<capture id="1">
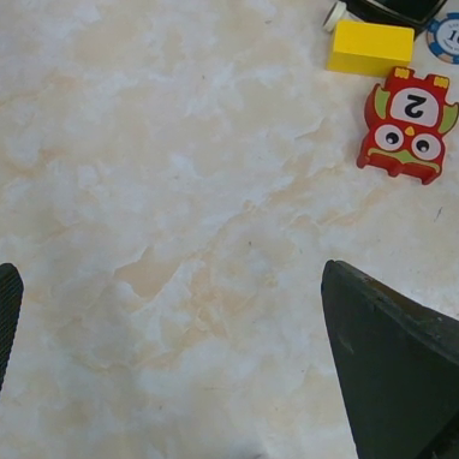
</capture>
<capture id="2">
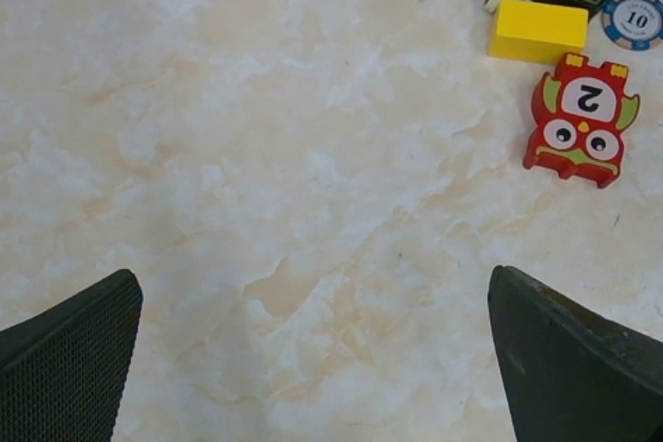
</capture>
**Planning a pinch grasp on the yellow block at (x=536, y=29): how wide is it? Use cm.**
Width-wise, the yellow block at (x=536, y=29) comes in at 3.1 centimeters.

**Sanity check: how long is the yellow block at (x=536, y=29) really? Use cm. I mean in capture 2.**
The overall length of the yellow block at (x=536, y=29) works out to 5.1 centimeters.

